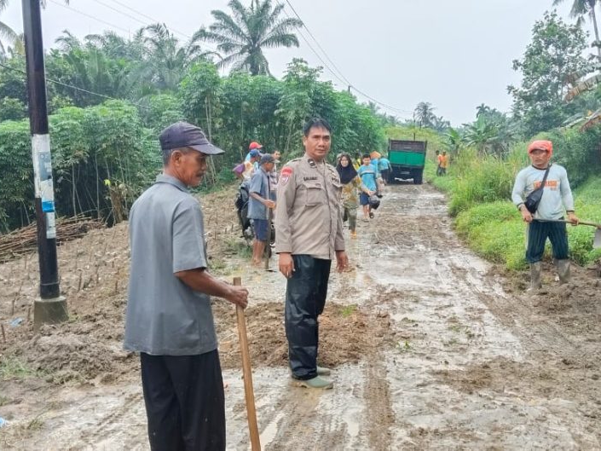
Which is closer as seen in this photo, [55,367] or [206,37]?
[55,367]

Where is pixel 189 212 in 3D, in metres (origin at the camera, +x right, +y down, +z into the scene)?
(-0.47, -0.05, 2.73)

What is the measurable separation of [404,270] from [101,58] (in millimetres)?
25271

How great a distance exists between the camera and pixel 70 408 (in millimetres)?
4512

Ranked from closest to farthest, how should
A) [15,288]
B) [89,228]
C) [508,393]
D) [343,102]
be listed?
[508,393] < [15,288] < [89,228] < [343,102]

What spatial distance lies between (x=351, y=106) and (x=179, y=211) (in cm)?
2818

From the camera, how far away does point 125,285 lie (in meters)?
8.41

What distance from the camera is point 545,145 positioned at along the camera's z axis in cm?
707

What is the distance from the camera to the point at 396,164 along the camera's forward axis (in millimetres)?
30248

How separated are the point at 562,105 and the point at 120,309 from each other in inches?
1105

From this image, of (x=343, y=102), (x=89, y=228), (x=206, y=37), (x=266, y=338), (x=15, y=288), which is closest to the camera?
(x=266, y=338)

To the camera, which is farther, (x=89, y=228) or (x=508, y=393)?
(x=89, y=228)

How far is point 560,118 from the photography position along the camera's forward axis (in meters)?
30.1

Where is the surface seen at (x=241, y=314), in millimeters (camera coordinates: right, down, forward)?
(-289, 438, 3188)

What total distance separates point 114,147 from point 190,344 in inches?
657

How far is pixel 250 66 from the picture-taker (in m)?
37.4

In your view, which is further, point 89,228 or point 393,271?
point 89,228

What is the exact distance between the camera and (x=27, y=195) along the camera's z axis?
17409 millimetres

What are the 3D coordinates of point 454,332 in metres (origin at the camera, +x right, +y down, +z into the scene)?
(1.48, 1.02, 6.13)

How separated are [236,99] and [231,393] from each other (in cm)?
1999

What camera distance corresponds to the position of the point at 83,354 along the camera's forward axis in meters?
5.45

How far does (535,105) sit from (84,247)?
25.3 metres

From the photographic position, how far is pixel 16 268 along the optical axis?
1058 centimetres
